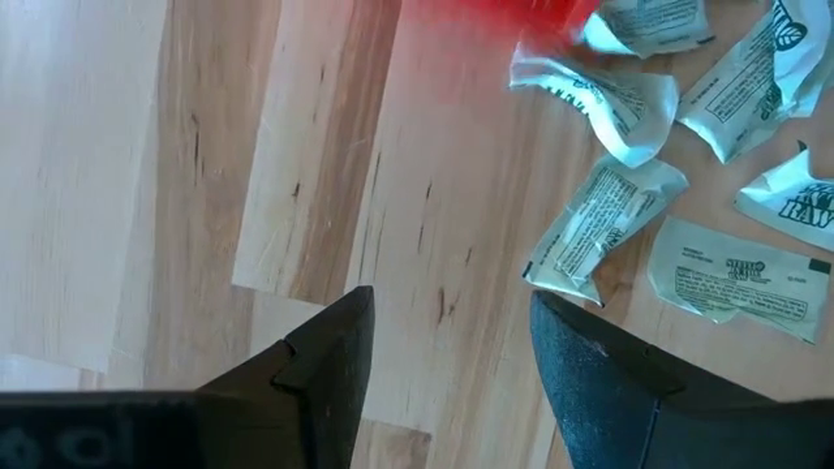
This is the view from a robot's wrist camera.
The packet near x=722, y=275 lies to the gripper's right.
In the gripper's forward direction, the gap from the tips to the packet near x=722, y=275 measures 3.9 centimetres.
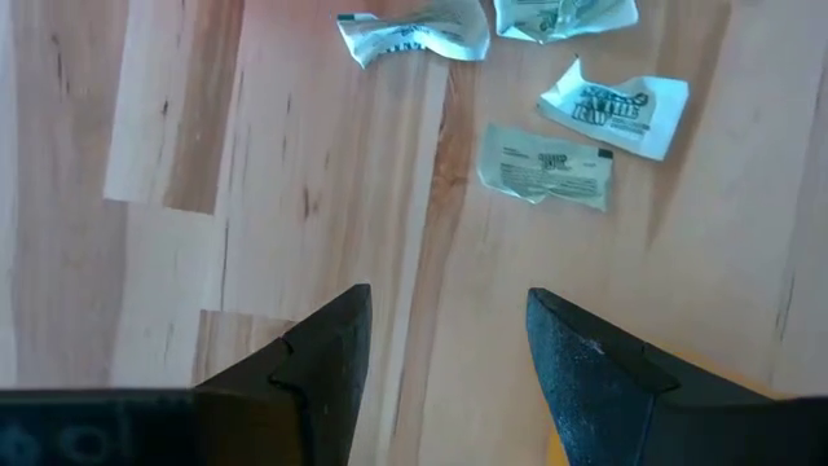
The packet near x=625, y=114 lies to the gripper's right.
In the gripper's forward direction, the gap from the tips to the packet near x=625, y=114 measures 9.6 centimetres.
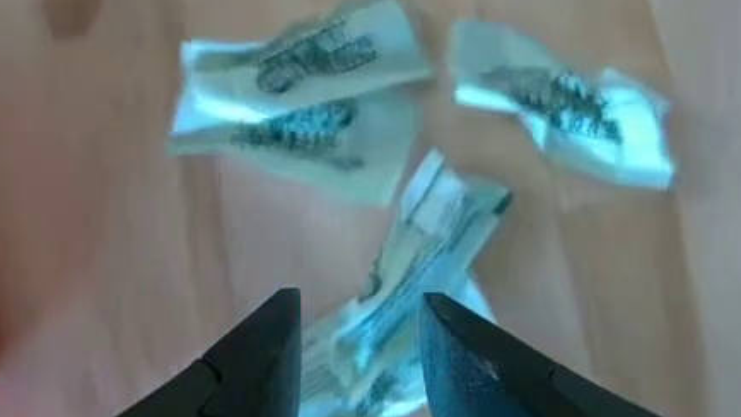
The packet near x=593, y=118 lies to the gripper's right.
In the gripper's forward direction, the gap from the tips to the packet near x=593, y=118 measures 4.2 centimetres.
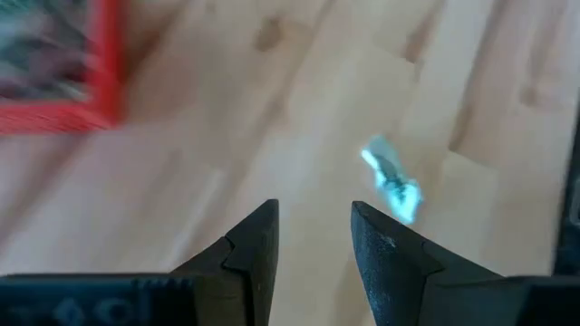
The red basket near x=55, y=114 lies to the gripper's left.
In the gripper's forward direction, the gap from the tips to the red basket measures 6.9 centimetres.
